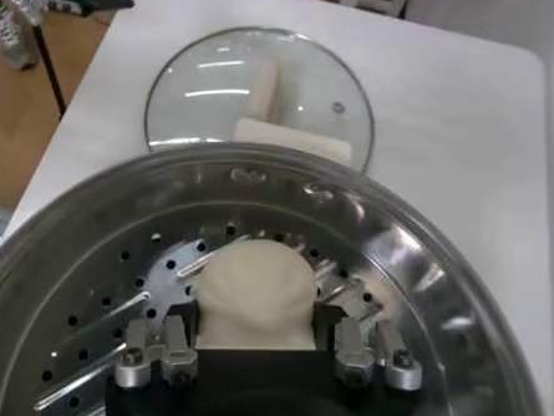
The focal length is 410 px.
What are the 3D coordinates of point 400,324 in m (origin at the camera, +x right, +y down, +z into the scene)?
(0.082, 0.079, 0.283)

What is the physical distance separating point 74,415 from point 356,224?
217 millimetres

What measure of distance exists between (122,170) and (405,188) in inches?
14.51

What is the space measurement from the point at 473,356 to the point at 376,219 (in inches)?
3.54

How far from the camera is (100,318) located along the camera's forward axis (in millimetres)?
261

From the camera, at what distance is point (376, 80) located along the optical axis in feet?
1.854

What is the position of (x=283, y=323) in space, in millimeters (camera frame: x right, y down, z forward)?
(3, 62, 222)

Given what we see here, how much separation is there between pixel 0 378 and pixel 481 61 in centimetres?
66.4

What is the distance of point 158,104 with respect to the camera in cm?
50.4

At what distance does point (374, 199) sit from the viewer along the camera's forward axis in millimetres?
246

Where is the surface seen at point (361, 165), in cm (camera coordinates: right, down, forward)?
(10.0, -5.2, 50.6)

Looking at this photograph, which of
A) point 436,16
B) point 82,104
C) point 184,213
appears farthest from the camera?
point 436,16

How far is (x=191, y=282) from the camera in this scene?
27.9 cm

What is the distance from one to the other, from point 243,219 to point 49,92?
1.359 meters

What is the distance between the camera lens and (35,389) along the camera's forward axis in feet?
0.775

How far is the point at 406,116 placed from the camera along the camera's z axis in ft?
1.800

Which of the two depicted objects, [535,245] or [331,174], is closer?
[331,174]

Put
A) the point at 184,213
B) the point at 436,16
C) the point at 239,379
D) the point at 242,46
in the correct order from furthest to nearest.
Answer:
the point at 436,16 > the point at 242,46 > the point at 184,213 > the point at 239,379

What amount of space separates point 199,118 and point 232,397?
1.363 feet

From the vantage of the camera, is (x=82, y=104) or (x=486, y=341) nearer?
(x=486, y=341)

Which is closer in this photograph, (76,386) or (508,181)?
(76,386)

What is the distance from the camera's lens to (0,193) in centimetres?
118.2

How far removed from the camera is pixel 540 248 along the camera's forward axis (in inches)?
19.80
